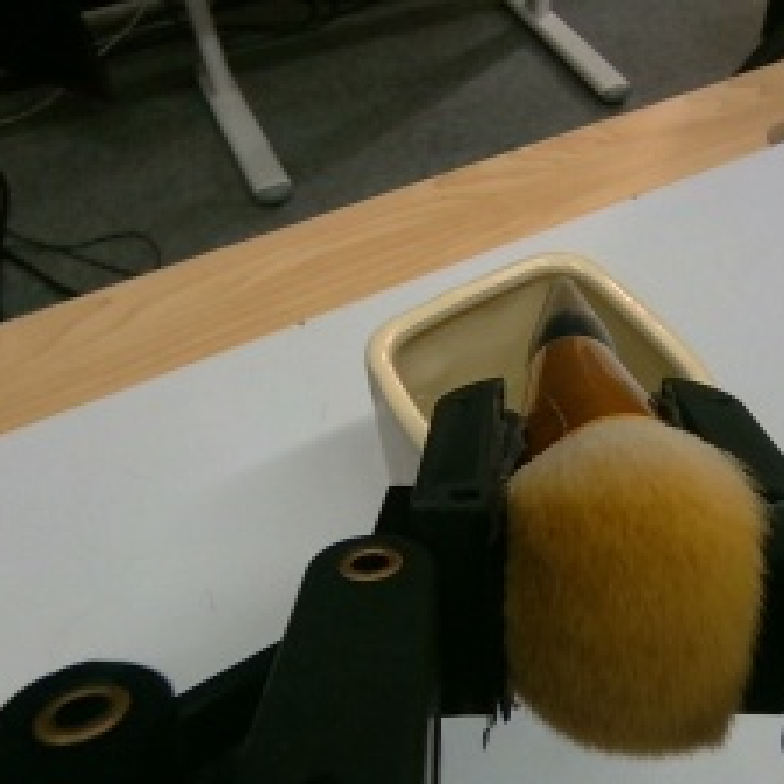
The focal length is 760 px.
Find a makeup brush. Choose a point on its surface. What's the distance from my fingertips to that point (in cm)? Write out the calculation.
Where the fingertips would meet: at (580, 464), depth ≈ 11.2 cm
Makeup brush: at (635, 579), depth ≈ 7.1 cm
Ahead = object depth - fingertip depth = 7.1 - 11.2 = -4.1 cm
Right of the fingertips ≈ 0.1 cm
Down from the fingertips ≈ 0.8 cm
Straight-line distance = sqrt(ahead^2 + right^2 + down^2) = sqrt((-4.1)^2 + 0.1^2 + 0.8^2) = 4.2 cm
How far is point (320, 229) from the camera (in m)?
0.437
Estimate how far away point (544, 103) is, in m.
1.545
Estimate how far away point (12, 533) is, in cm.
29.7
